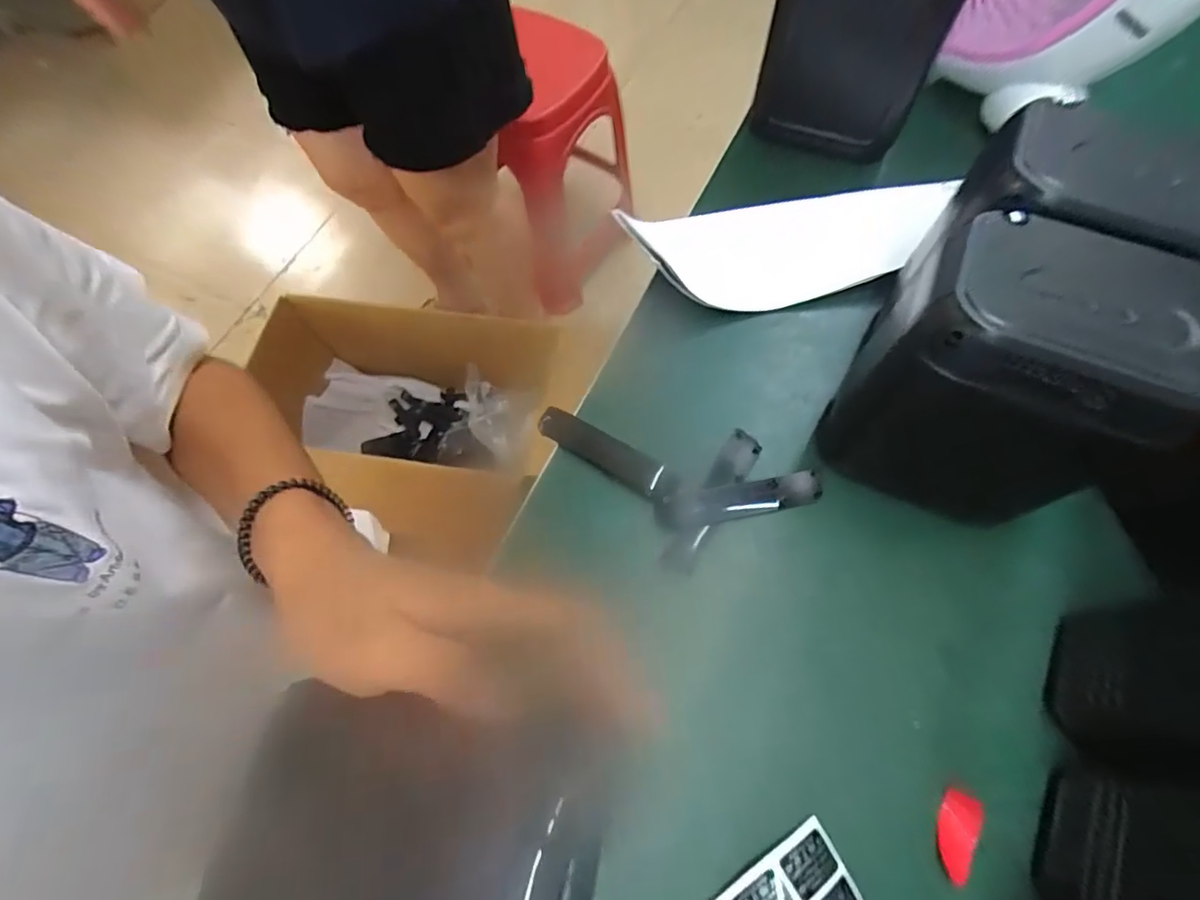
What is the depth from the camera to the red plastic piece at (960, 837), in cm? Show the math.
Edges: (974, 796), (951, 885)
True size across the view ~ 4.5 cm
Size in pixels = sqrt((974 - 951)**2 + (885 - 796)**2) = 92 px
Focal length ~ 550 px
Distance = focal length * true size / size in pixels = 550 * 4.5 / 92 = 26.9 cm
